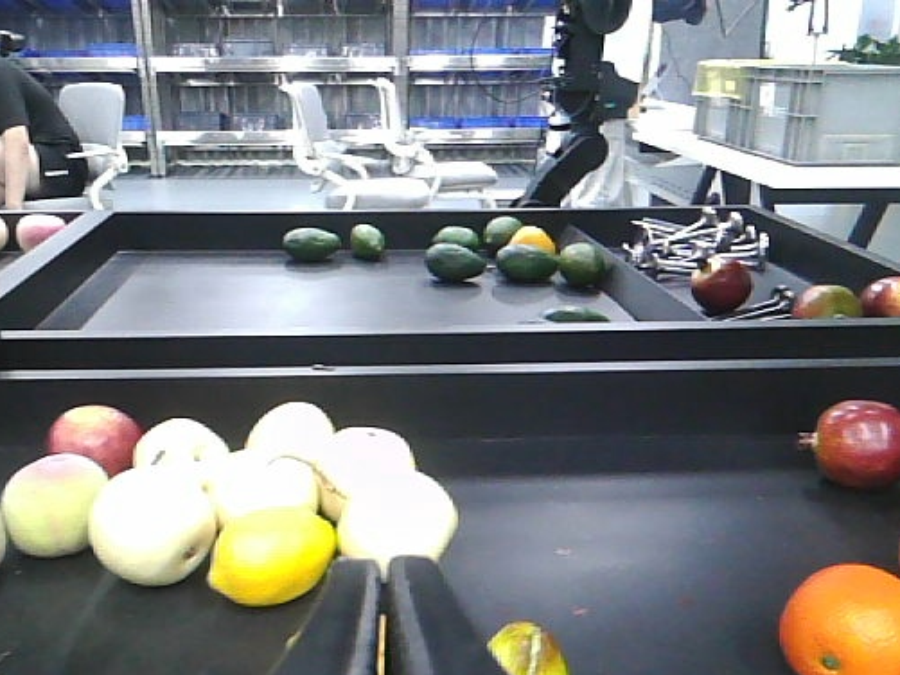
If a tracker's offset is estimated x minus true x (rightward positive), and it put the estimate on the lemon when the truth was the darker red apple, is the offset negative or positive? Return JSON.
Answer:
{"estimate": "negative"}
If x-coordinates increased from the right edge toward the left edge, would the lemon have a higher x-coordinate than the darker red apple? Return JSON.
Answer:
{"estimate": "yes"}
If a background remover erased everything farther away than the nearer of the darker red apple and the orange at pixel (x=857, y=632), would the darker red apple be erased? Return JSON.
Answer:
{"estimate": "yes"}
